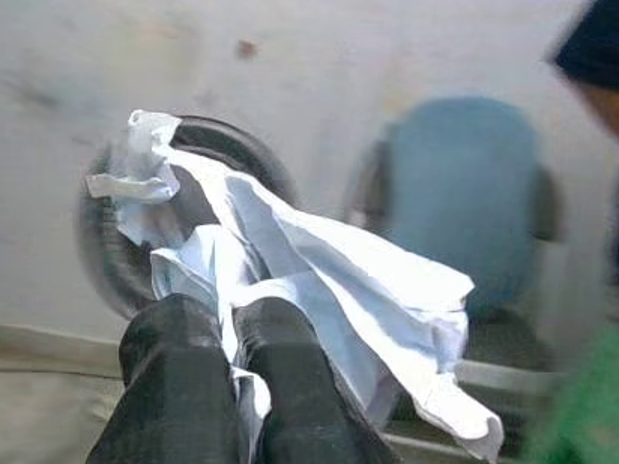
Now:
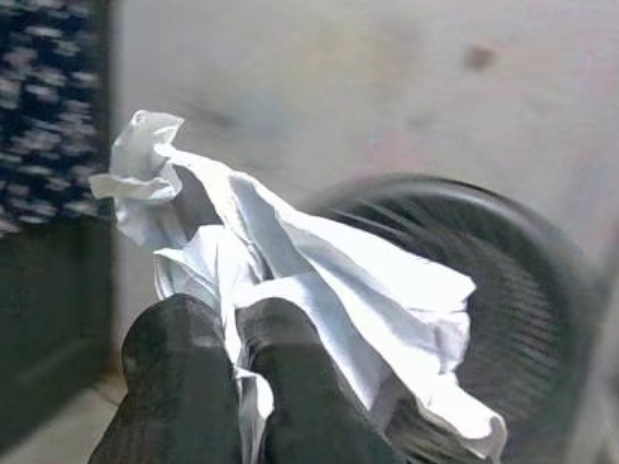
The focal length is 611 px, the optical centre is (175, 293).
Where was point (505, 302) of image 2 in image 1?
hidden
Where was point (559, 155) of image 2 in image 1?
[306, 124]
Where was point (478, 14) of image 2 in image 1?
[241, 15]
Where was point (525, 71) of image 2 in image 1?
[277, 60]
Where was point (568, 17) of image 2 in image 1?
[301, 21]
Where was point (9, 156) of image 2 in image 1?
out of view
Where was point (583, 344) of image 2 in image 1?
hidden
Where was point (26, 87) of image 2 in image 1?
out of view
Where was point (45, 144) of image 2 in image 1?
out of view
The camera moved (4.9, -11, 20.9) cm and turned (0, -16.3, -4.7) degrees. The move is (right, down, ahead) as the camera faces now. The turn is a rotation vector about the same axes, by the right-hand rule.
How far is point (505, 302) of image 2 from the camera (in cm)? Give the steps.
In image 1: hidden, so can't triangulate
Depth ≈ 45.2 cm
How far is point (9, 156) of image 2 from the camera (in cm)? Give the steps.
In image 1: out of view, so can't triangulate
Depth ≈ 106.8 cm
